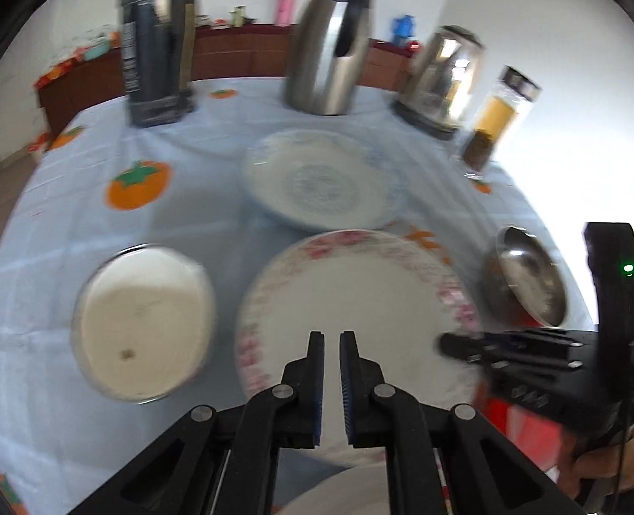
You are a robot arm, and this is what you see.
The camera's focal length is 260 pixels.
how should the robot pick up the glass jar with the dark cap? grip it gently around the middle and keep it upright so it doesn't slip or break.
how far away is the floral plate near (360,302) from the camera in this shot 20.7 cm
what depth is point (522,165) at 43.9 cm
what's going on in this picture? a black gripper is reaching over a round table with a light cloth, set with plates, bowls and shiny metal containers, while another black robot arm sits on the right.
